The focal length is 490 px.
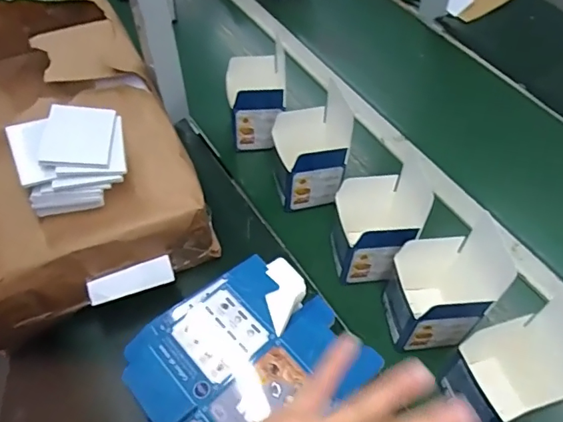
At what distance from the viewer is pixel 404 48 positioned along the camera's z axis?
37.97 inches

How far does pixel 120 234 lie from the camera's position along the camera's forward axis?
0.57 m

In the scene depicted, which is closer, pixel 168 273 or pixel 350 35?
pixel 168 273

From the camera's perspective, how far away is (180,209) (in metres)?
0.58

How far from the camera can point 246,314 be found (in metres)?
0.46

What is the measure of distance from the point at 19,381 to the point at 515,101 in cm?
92.2

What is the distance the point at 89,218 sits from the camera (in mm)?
592

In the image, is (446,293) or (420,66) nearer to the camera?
(446,293)

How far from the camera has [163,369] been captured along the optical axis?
1.414ft

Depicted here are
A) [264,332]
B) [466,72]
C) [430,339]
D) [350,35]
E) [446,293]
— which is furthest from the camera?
[350,35]

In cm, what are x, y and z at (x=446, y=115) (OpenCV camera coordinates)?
(29.7, -17.2, 88.0)

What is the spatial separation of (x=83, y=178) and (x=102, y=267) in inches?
4.15

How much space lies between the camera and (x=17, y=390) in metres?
0.74

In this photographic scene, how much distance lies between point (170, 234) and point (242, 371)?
214 mm

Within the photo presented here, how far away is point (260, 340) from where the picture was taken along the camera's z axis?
445 millimetres

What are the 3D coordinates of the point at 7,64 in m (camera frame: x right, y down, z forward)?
(-0.481, -0.258, 0.858)

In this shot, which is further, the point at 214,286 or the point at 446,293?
the point at 446,293

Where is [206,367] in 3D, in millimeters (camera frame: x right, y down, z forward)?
(-67, 138, 433)

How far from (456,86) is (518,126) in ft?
0.44

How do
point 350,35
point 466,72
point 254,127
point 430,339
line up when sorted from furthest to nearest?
point 350,35 → point 466,72 → point 254,127 → point 430,339

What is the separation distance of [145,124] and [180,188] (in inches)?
4.64

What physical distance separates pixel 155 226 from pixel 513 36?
30.35 inches

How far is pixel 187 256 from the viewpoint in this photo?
0.63 m
